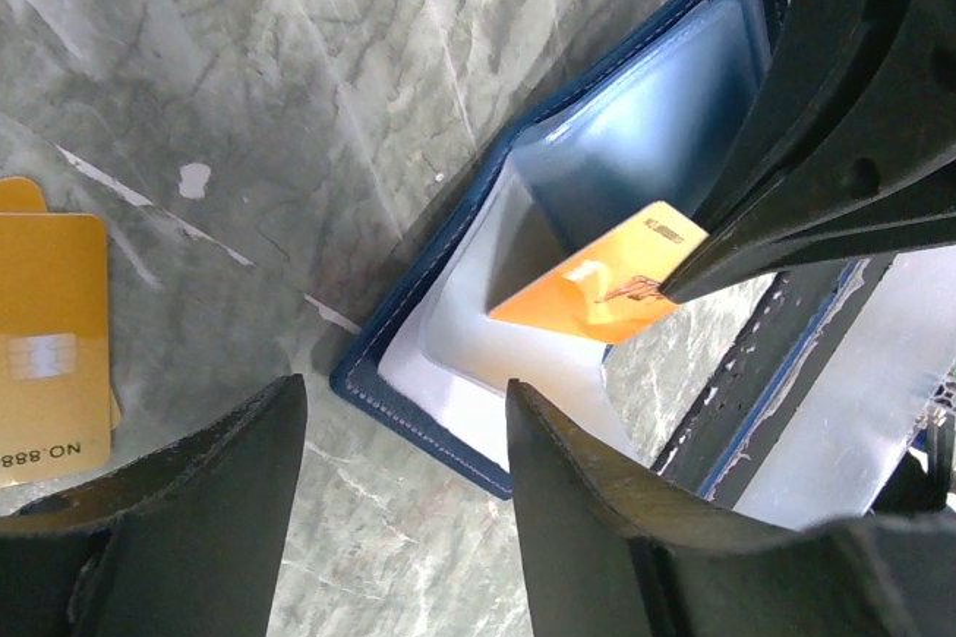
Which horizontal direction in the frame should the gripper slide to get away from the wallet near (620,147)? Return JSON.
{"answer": "left"}
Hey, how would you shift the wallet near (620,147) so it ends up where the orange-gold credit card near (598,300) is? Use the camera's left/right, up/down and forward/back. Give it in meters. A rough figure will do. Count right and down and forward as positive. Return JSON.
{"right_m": 0.00, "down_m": 0.04, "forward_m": 0.01}
